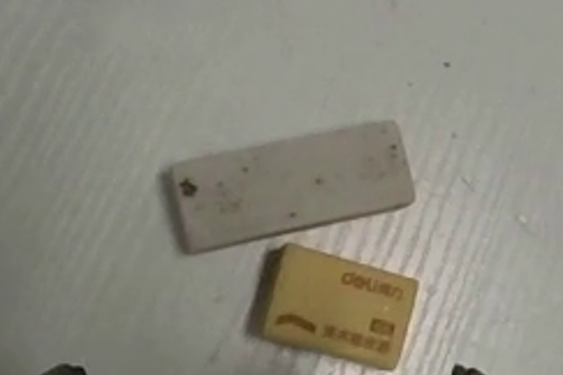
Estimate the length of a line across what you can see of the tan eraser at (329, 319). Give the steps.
True size ≈ 2.1 cm
Opposite edges: (321, 352), (346, 260)
Size in the image = √((346 - 321)² + (352 - 260)²) = 95 px
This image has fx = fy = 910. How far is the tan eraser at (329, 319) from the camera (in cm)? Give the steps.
Depth = focal length × true size / size in the image = 910 × 2.1 / 95 = 20.1 cm
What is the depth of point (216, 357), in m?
0.210
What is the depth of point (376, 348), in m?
0.205
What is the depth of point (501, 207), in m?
0.225
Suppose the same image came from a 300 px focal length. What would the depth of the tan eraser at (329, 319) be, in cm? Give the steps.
Depth = focal length × true size / size in the image = 300 × 2.1 / 95 = 6.6 cm
